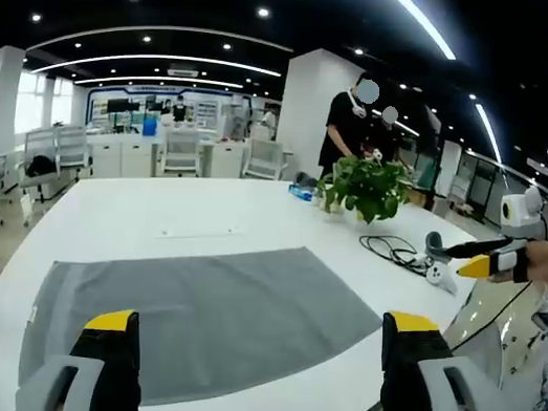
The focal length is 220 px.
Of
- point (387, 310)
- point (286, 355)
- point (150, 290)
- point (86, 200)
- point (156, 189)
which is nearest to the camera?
point (286, 355)

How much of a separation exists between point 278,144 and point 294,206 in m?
2.266

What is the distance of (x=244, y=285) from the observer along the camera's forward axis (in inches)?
17.88

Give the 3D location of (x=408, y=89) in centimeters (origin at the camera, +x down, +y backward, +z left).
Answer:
(-231.9, -337.3, -265.2)

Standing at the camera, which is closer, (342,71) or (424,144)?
(424,144)

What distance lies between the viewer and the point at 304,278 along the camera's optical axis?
0.519m

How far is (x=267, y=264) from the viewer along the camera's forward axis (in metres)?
0.548

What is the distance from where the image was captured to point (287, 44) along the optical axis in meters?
3.312

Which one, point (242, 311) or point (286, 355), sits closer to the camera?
point (286, 355)

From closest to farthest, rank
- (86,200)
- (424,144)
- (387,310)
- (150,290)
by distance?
(150,290)
(387,310)
(86,200)
(424,144)

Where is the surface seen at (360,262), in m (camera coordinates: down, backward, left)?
(0.174, -0.634, -0.269)

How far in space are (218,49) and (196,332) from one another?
522.0cm

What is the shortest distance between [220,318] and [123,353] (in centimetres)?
33.2

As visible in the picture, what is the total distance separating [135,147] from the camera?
2.267 metres

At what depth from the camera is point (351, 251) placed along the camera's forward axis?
2.279ft

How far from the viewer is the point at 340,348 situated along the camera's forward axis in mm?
327

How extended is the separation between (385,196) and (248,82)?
20.190ft

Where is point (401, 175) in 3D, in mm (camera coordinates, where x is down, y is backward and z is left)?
(-125, -789, -517)

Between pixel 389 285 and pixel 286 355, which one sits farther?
pixel 389 285

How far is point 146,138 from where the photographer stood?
2.641 metres

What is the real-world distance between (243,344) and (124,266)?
320 millimetres

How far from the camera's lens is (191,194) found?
916mm

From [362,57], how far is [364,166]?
3512 mm
